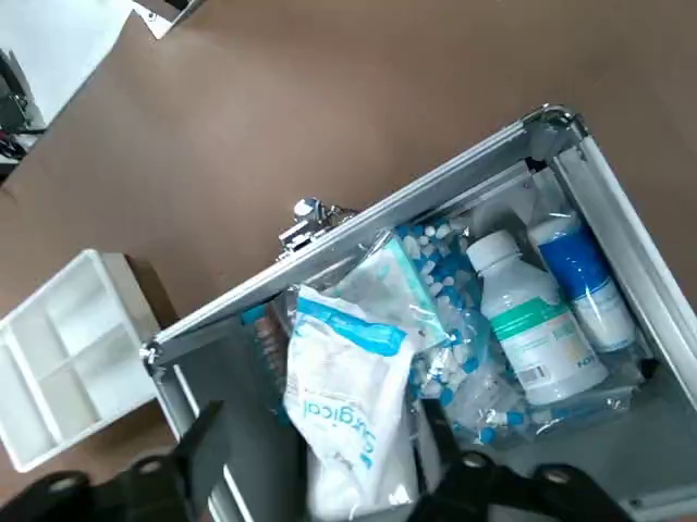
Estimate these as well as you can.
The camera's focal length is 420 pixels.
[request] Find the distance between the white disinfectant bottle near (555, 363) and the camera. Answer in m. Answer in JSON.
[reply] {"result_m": 0.222}
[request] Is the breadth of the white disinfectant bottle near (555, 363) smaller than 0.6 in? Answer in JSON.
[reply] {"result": false}
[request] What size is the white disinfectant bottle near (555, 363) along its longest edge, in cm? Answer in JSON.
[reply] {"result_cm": 9.8}
